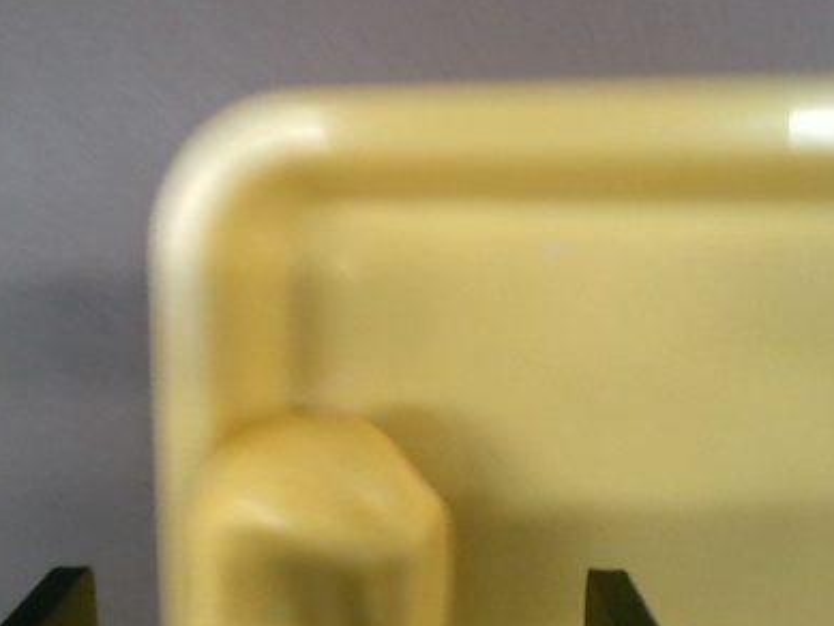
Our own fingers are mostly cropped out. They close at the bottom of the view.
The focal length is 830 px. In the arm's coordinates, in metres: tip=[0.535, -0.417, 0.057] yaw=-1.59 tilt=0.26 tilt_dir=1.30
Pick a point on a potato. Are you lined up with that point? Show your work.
Potato: pixel (318, 609)
Where the gripper would land: (379, 576)
Gap right in the image ≈ -0.014 m
Gap up in the image ≈ -0.007 m
Image right, in the arm's axes = (cos(yaw), sin(yaw)) = (cos(-1.59), sin(-1.59)) = (-0.019, -1.000)
Image up, in the arm's axes = (-sin(yaw), cos(yaw)) = (1.000, -0.019)
Move = gap right * image right + gap up * image up = -0.014 * (-0.019, -1.000) + (-0.007) * (1.000, -0.019) = (-0.007, 0.014) m
Goal = tip + move = (0.535, -0.417) + (-0.007, 0.014) = (0.528, -0.403) m
Distance to move = sqrt((-0.007)^2 + 0.014^2) = 0.016 m
Lined up (within 0.02 m)? 0.016 < 0.02, so yes
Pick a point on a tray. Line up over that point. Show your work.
Tray: pixel (667, 365)
Where the gripper would land: (379, 576)
Gap right in the image ≈ 0.065 m
Gap up in the image ≈ 0.045 m
Image right, in the arm's axes = (cos(yaw), sin(yaw)) = (cos(-1.59), sin(-1.59)) = (-0.019, -1.000)
Image up, in the arm's axes = (-sin(yaw), cos(yaw)) = (1.000, -0.019)
Move = gap right * image right + gap up * image up = 0.065 * (-0.019, -1.000) + 0.045 * (1.000, -0.019) = (0.044, -0.066) m
Goal = tip + move = (0.535, -0.417) + (0.044, -0.066) = (0.579, -0.483) m
Distance to move = sqrt(0.044^2 + (-0.066)^2) = 0.079 m
Lined up before the move (within 0.02 m)? 0.079 >= 0.02, so no
